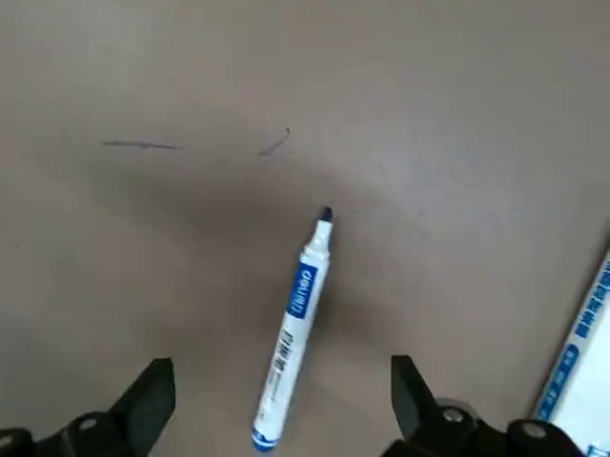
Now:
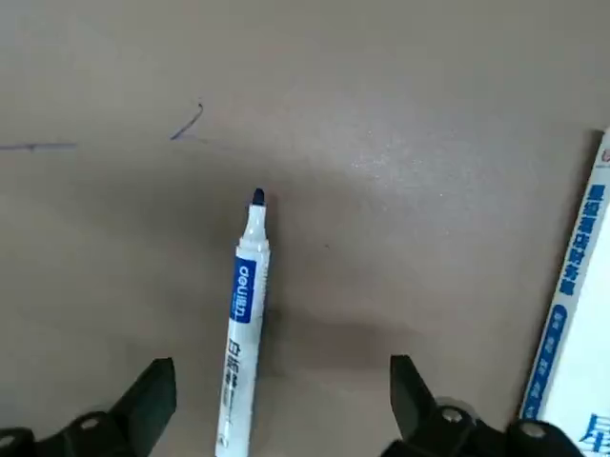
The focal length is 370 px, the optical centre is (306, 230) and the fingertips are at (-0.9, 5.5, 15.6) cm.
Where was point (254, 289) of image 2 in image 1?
[312, 291]
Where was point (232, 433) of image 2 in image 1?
[273, 410]
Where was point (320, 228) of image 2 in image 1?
[374, 246]
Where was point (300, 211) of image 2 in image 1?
[359, 230]
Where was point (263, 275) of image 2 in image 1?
[322, 280]
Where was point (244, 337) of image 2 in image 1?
[297, 330]
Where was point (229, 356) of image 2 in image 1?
[281, 344]
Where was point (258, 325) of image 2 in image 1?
[311, 321]
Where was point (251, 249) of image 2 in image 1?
[314, 257]
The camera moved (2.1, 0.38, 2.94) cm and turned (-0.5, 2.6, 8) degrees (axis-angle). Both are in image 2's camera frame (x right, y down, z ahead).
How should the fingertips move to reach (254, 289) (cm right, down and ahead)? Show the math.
In image 1: (312, 291)
Lens distortion: small
Corrected for the turn = (312, 291) rotated by (0.5, -2.6, -8) degrees = (303, 287)
Shift in x = 303 - 254 = 49 px
Pixels from centre = 303 - 306 = -3 px
Depth = (focal length · move right - pixels from centre · move ahead) / shift = (370 · 2.1 - (-3) · 2.94) / 49 = (777 - (-8.82)) / 49 = 785.82 / 49 = 16.0 cm
Right of the camera = (x - centre x) · depth / focal length = (254 - 306) · 16.0 / 370 = -2.2 cm
Down from the camera = (y - centre y) · depth / focal length = (289 - 230) · 16.0 / 370 = 2.6 cm
From the fingertips = (right, down, depth) - fingertips = (-2.2, 2.6, 16.0) - (-0.9, 5.5, 15.6) = (-1.3, -2.9, 0.4) cm
Between the fingers? no
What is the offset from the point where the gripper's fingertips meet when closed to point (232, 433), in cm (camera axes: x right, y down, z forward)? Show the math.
In image 1: (273, 410)
Lens distortion: small
Corrected for the turn = (273, 410) rotated by (0.5, -2.6, -8) degrees = (281, 411)
Shift in x = 281 - 232 = 49 px
Pixels from centre = 281 - 306 = -25 px
Depth = (focal length · move right - pixels from centre · move ahead) / shift = (370 · 2.1 - (-25) · 2.94) / 49 = (777 - (-73.5)) / 49 = 850.5 / 49 = 17.4 cm
Right of the camera = (x - centre x) · depth / focal length = (232 - 306) · 17.4 / 370 = -3.5 cm
Down from the camera = (y - centre y) · depth / focal length = (433 - 230) · 17.4 / 370 = 9.5 cm
From the fingertips = (right, down, depth) - fingertips = (-3.5, 9.5, 17.4) - (-0.9, 5.5, 15.6) = (-2.6, 4.0, 1.8) cm
Between the fingers? no
